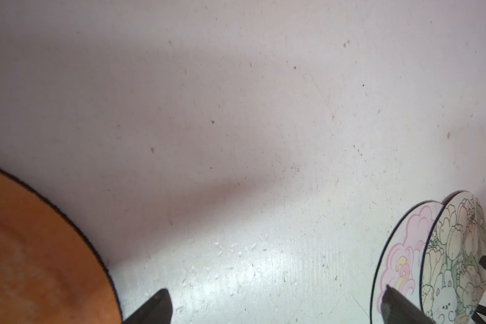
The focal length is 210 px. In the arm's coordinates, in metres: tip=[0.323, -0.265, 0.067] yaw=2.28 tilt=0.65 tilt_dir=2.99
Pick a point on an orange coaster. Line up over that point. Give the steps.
Orange coaster: at (43, 304)
Spot straight below the gripper: (234, 259)
Offset right in the image ≈ -0.089 m
Offset up in the image ≈ 0.000 m
Image right, in the arm's axes = (cos(yaw), sin(yaw)) = (cos(2.28), sin(2.28)) = (-0.651, 0.759)
Image up, in the arm's axes = (-sin(yaw), cos(yaw)) = (-0.759, -0.651)
Move = offset right * image right + offset up * image up = -0.089 * (-0.651, 0.759) + 0.000 * (-0.759, -0.651) = (0.058, -0.068) m
Target = tip + move = (0.323, -0.265) + (0.058, -0.068) = (0.381, -0.333) m
Length of the move = sqrt(0.058^2 + (-0.068)^2) = 0.089 m
Lined up before the move (within 0.02 m)? 0.089 >= 0.02, so no
